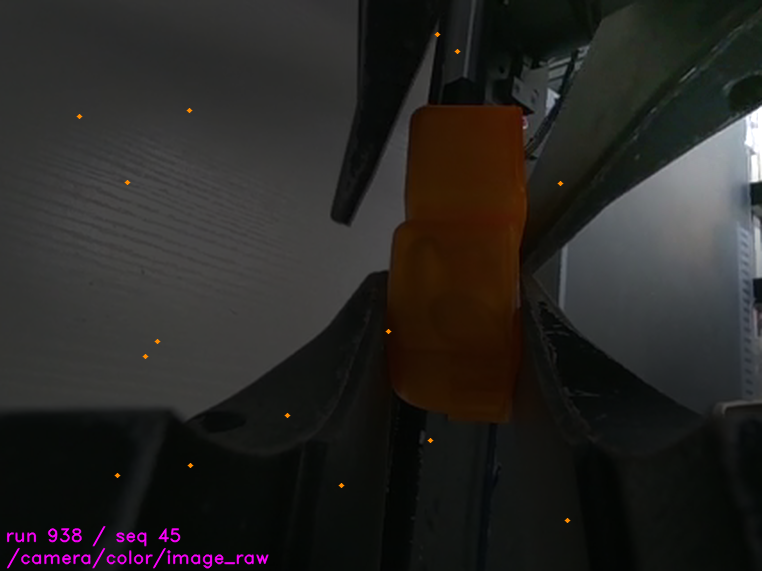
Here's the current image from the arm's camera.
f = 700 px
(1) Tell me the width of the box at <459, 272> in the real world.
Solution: 0.9 inches
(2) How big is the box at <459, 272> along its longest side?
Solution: 2.5 inches
